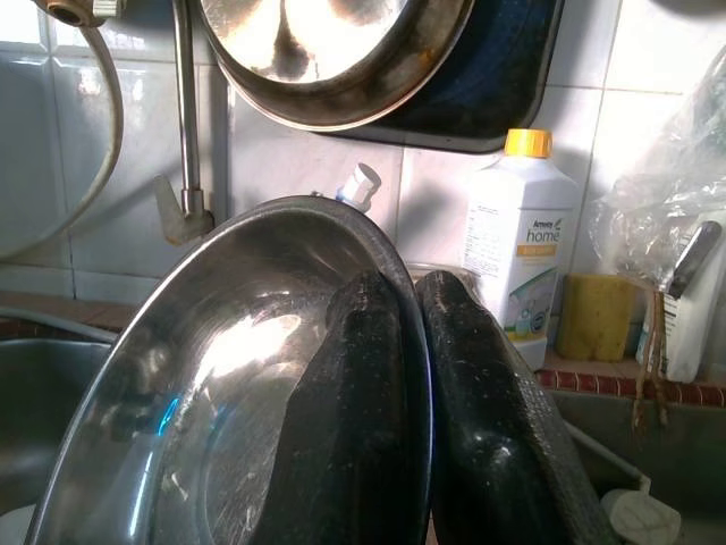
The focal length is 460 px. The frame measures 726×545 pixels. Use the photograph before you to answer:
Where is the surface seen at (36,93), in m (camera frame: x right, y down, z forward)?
(-0.362, -0.192, 0.503)

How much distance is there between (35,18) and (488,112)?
487mm

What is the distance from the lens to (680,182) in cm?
39.9

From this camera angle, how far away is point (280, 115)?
44.7 cm

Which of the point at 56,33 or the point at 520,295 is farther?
the point at 56,33

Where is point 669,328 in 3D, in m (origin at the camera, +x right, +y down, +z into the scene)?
(0.306, 0.062, 0.447)

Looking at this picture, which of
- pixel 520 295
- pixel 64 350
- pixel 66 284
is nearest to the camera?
pixel 520 295

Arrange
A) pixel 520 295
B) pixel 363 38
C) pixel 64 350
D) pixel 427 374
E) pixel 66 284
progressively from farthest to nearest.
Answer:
pixel 66 284, pixel 64 350, pixel 520 295, pixel 363 38, pixel 427 374

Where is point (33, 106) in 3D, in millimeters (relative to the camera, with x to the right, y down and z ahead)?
(-368, -179, 506)

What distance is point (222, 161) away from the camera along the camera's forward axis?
19.71 inches

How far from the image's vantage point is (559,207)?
400 millimetres

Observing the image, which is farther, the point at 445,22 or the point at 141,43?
the point at 141,43

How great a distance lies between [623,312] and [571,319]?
0.055 m

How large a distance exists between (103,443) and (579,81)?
0.493 m

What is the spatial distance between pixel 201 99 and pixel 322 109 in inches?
5.86

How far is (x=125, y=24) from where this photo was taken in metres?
0.476

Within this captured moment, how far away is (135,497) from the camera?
175mm

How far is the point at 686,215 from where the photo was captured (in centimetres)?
39.8

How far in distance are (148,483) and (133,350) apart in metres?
0.053

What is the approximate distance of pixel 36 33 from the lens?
19.25 inches

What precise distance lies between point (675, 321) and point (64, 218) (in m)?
0.655

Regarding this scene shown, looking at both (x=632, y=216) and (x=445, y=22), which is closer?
(x=445, y=22)

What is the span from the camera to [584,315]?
0.474 metres
